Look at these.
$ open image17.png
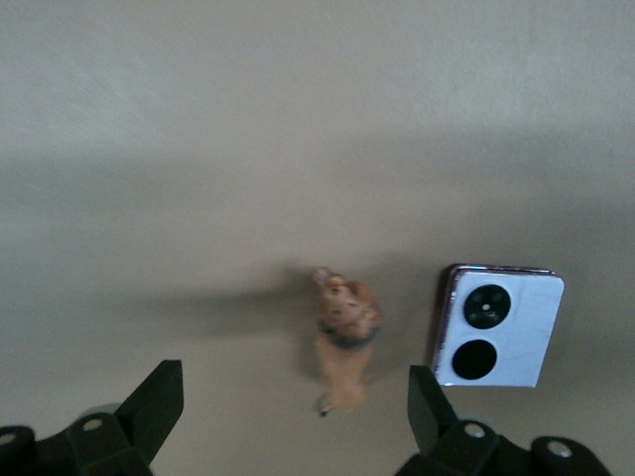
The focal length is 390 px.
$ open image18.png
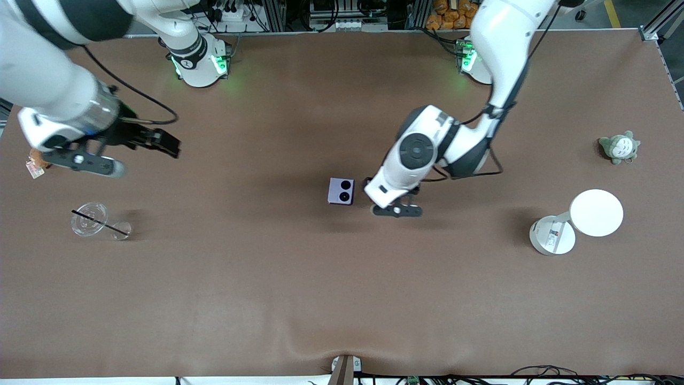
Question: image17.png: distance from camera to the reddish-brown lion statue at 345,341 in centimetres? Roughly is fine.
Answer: 19 cm.

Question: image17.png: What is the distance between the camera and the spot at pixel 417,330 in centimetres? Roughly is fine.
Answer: 27 cm.

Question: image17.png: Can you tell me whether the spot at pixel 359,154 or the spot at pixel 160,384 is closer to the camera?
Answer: The spot at pixel 160,384.

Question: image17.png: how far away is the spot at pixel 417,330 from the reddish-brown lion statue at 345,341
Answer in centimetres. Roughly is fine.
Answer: 9 cm.

